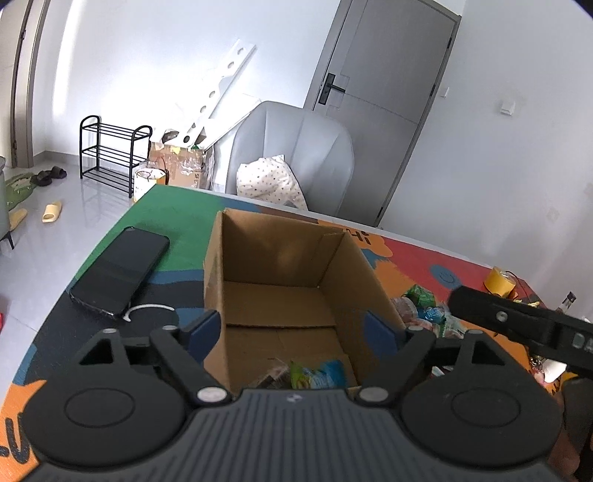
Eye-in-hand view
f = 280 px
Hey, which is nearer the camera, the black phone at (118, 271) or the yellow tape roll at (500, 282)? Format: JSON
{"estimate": "black phone"}
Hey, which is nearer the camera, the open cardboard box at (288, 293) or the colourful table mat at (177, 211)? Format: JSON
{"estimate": "open cardboard box"}
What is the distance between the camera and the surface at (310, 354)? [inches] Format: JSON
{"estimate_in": 11.3}
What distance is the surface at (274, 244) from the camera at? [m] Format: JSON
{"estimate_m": 0.322}
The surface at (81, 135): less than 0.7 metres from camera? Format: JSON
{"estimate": false}
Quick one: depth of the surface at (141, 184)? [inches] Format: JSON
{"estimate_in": 60.2}
